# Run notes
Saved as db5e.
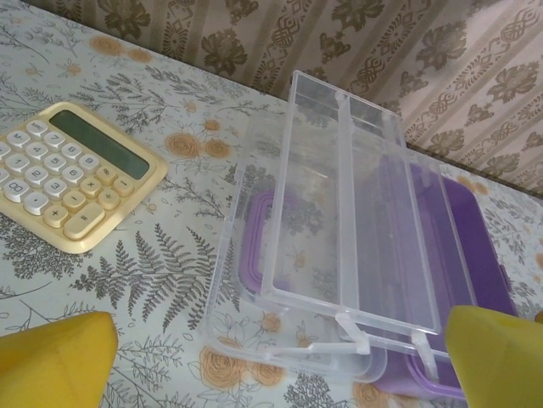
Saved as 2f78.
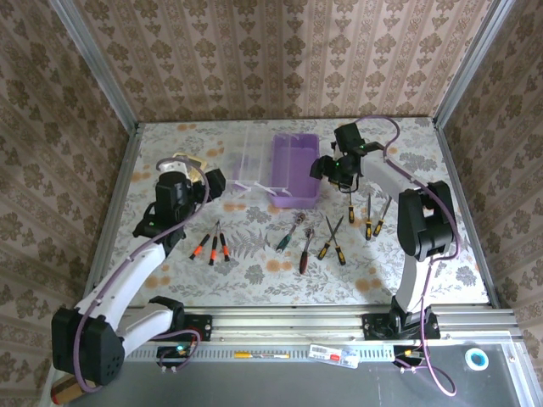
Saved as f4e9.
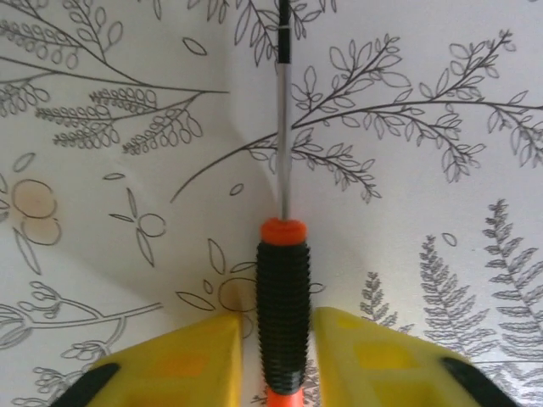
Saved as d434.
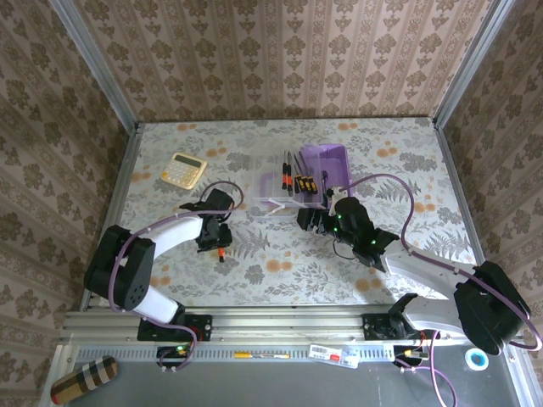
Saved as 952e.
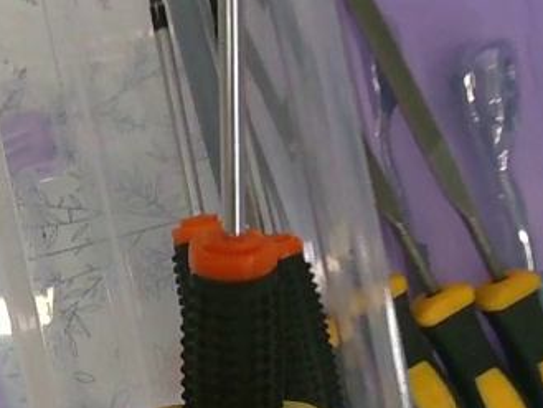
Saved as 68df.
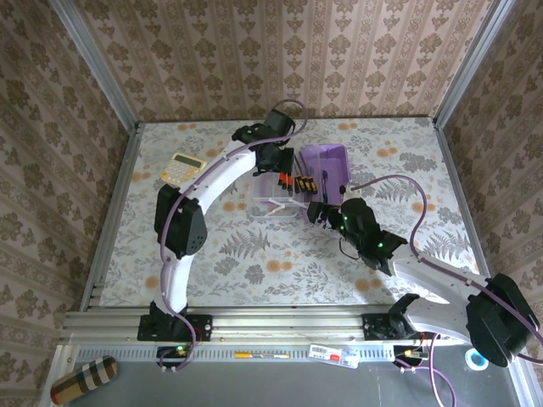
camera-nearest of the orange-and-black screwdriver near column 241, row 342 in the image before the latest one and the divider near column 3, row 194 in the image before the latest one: orange-and-black screwdriver
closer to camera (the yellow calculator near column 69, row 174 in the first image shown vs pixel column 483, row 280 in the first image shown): yellow calculator near column 69, row 174 in the first image shown
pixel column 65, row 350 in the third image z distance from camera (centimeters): 9.4
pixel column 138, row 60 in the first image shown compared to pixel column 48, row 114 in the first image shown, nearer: pixel column 48, row 114 in the first image shown
